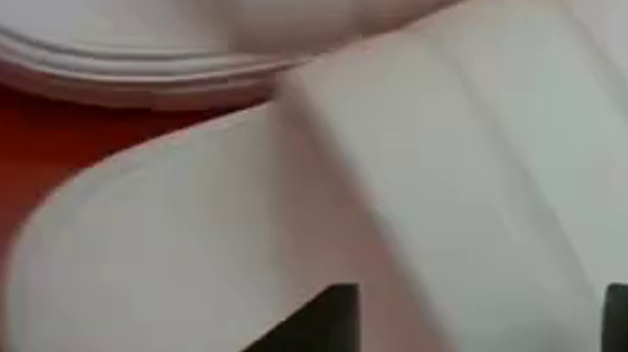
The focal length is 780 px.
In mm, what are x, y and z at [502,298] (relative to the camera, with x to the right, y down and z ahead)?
(28, 18, 113)

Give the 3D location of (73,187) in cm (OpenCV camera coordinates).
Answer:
(-4.1, 0.2, 13.7)

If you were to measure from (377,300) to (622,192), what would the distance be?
1.67 inches

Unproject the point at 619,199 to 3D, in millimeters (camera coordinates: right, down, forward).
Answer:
(48, 4, 119)

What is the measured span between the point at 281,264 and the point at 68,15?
0.207ft

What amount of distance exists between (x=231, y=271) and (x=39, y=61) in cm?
5.6

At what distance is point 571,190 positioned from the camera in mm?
118

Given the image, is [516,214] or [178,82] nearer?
[516,214]

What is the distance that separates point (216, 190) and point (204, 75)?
2.8 cm

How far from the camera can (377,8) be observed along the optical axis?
0.156 m

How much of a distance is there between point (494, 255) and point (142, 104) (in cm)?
8.2

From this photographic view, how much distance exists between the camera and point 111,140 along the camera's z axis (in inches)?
6.62

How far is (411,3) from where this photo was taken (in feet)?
0.522

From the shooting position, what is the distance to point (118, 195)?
137 millimetres

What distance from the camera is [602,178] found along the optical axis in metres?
0.120

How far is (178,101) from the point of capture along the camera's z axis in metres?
0.162

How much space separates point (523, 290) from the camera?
0.114 metres

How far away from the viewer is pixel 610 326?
0.085 m

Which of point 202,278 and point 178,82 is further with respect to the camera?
point 178,82
